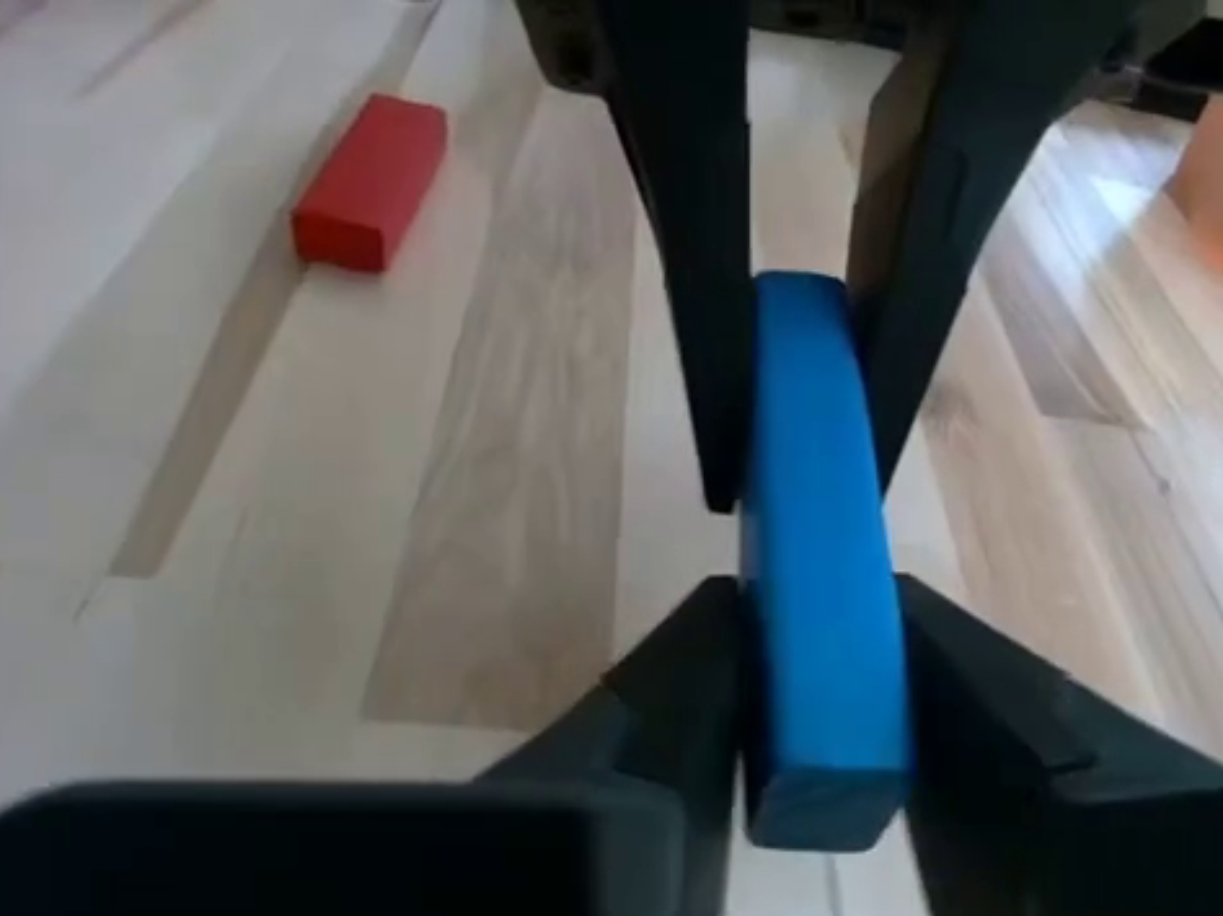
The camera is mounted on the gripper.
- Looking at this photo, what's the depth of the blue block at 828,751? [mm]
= 78
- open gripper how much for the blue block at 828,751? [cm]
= 1.6
